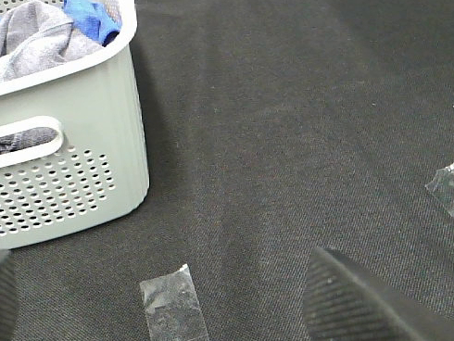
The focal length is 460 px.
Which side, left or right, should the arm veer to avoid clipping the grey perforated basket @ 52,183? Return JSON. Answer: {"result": "right"}
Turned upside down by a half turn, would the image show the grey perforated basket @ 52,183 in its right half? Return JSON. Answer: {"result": "yes"}
